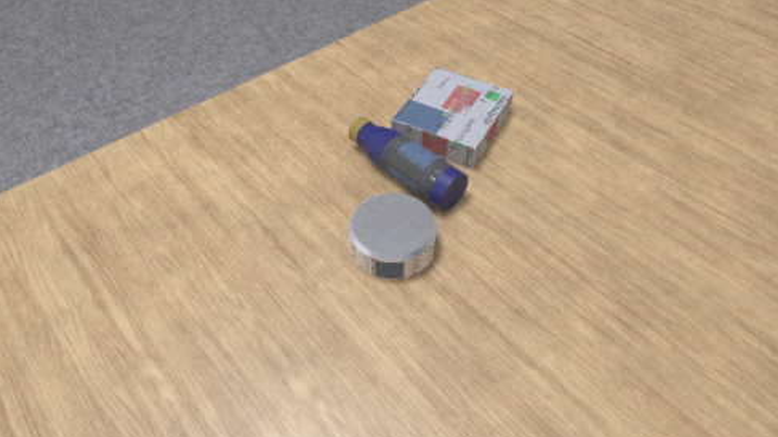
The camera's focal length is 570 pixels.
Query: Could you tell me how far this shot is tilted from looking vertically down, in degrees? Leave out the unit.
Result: 40
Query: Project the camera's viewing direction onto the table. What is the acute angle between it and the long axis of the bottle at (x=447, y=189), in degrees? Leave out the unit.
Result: 45
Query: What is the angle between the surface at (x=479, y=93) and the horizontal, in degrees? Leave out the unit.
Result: 0
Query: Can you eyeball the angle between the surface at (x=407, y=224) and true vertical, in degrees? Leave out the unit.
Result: 90
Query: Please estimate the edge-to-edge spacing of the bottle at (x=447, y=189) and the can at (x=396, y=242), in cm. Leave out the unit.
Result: 1.5
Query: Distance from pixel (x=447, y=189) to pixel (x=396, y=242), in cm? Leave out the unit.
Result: 8.2
